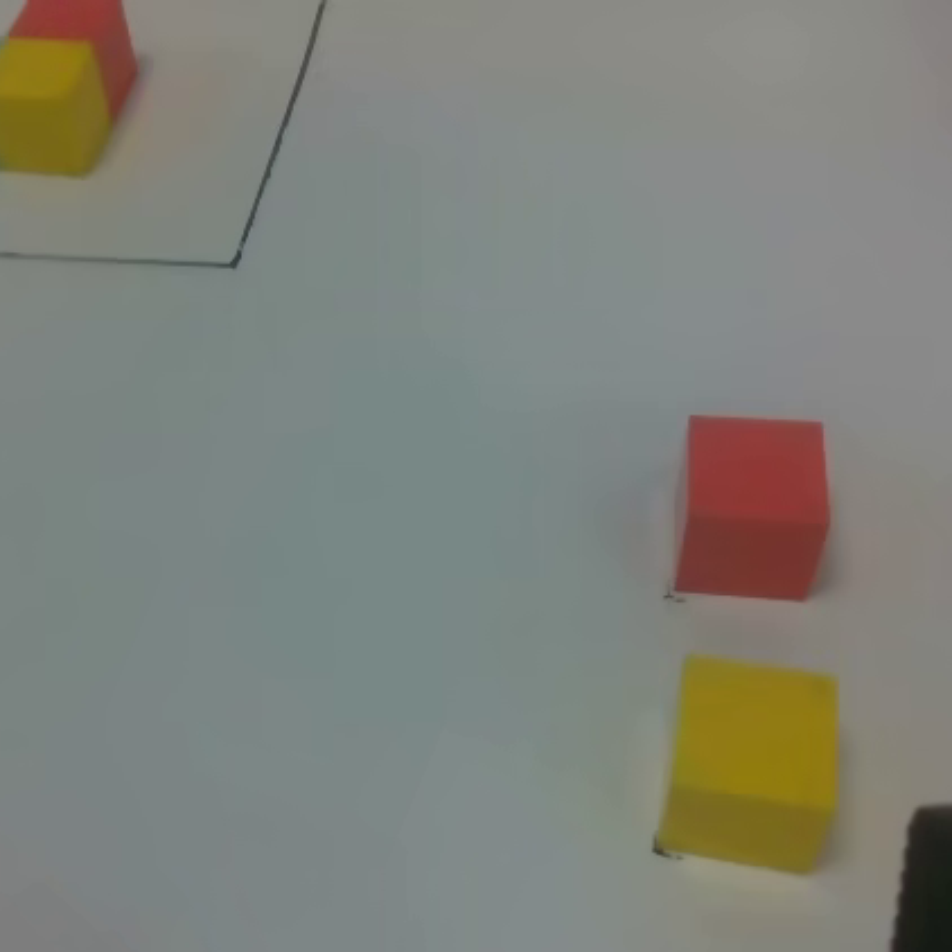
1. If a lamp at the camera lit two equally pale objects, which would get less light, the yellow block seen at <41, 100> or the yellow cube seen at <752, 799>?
The yellow block
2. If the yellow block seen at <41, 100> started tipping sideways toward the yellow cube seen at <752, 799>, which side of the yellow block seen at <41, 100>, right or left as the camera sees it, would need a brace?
Right
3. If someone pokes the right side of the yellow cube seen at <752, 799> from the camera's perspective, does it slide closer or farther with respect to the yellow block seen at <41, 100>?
Closer
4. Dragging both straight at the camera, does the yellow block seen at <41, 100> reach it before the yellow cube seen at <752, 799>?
No
